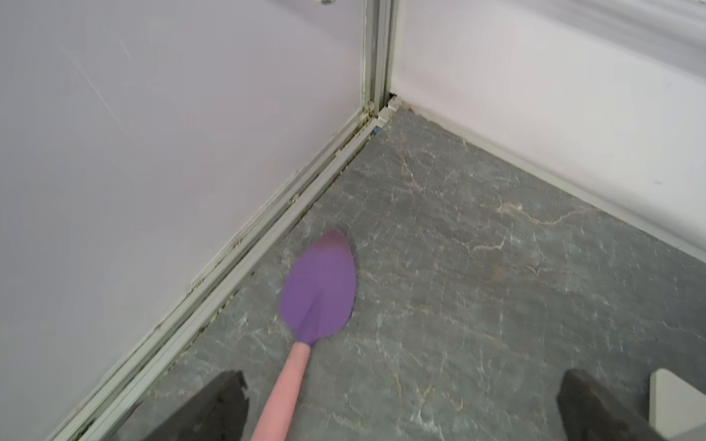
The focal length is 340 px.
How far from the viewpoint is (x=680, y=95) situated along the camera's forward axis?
30.3 cm

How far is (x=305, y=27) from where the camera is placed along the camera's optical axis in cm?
36.1

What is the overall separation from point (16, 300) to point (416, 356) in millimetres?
304

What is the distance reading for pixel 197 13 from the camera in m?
0.266

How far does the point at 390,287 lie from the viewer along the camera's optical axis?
0.359m

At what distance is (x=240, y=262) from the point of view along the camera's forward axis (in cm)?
38.0

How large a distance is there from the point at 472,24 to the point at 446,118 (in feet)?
0.419

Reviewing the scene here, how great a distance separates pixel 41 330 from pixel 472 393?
1.144ft

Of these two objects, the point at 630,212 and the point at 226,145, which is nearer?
the point at 226,145

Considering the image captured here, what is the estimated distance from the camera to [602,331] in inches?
12.98

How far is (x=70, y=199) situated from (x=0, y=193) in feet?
0.114

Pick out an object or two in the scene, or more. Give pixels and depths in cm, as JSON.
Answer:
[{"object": "pink handle", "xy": [278, 415], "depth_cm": 28.1}]

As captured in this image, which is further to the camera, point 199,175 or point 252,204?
point 252,204

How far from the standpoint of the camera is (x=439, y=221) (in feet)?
1.306

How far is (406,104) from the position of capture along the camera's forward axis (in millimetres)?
503

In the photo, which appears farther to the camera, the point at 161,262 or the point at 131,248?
the point at 161,262

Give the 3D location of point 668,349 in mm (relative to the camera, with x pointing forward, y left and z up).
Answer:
(319, -329, -127)

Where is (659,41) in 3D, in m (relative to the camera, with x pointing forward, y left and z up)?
(0.289, -0.304, 0.167)
